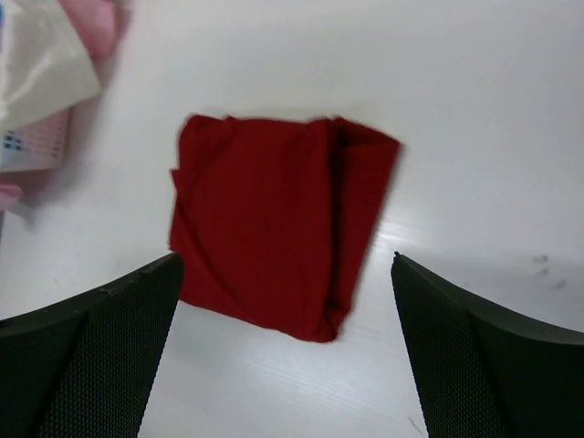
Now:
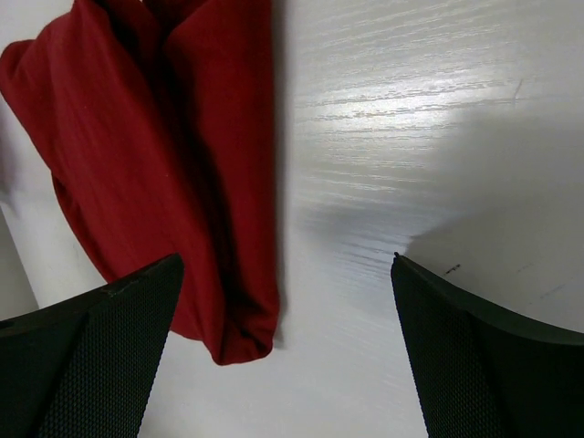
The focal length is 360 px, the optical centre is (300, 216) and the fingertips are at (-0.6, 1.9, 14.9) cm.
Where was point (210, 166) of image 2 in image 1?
[339, 217]
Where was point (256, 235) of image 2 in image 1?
[355, 260]
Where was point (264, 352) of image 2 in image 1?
[333, 339]
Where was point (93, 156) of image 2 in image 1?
[257, 194]
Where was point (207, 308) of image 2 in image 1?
[316, 300]
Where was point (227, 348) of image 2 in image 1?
[318, 330]
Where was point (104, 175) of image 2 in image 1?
[258, 207]
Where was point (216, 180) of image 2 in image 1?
[340, 225]
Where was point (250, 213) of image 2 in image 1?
[355, 247]
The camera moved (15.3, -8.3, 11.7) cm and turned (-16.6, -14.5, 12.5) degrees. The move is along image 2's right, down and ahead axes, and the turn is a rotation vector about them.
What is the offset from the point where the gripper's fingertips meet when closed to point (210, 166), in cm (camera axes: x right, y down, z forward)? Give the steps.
Match in image 1: (339, 217)
Lens distortion: small
Without the rotation = (339, 217) rotated by (16.6, 14.5, -12.5) degrees = (427, 86)
Disparity in x = 427 - 210 = 217 px
Pixels from centre = 427 - 300 = 127 px
Depth = (focal length · move right - pixels from centre · move ahead) / disparity = (360 · 15.3 - 127 · 11.7) / 217 = (5508 - 1485.9) / 217 = 4022.1 / 217 = 18.5 cm
Right of the camera = (x - centre x) · depth / focal length = (210 - 300) · 18.5 / 360 = -4.6 cm
Down from the camera = (y - centre y) · depth / focal length = (166 - 216) · 18.5 / 360 = -2.6 cm
From the fingertips = (right, down, depth) - fingertips = (-4.6, -2.6, 18.5) - (-0.6, 1.9, 14.9) = (-4.0, -4.5, 3.6) cm
Between the fingers? no
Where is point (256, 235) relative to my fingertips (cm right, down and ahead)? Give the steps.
Match in image 1: (355, 260)
Lens distortion: small
Without the rotation = (355, 260) rotated by (16.6, 14.5, -12.5) degrees = (453, 130)
Disparity in x = 453 - 256 = 197 px
Pixels from centre = 453 - 300 = 153 px
Depth = (focal length · move right - pixels from centre · move ahead) / disparity = (360 · 15.3 - 153 · 11.7) / 197 = (5508 - 1790.1) / 197 = 3717.9 / 197 = 18.9 cm
Right of the camera = (x - centre x) · depth / focal length = (256 - 300) · 18.9 / 360 = -2.3 cm
Down from the camera = (y - centre y) · depth / focal length = (235 - 216) · 18.9 / 360 = 1.0 cm
From the fingertips = (right, down, depth) - fingertips = (-2.3, 1.0, 18.9) - (-0.6, 1.9, 14.9) = (-1.7, -0.9, 4.0) cm
Between the fingers? no
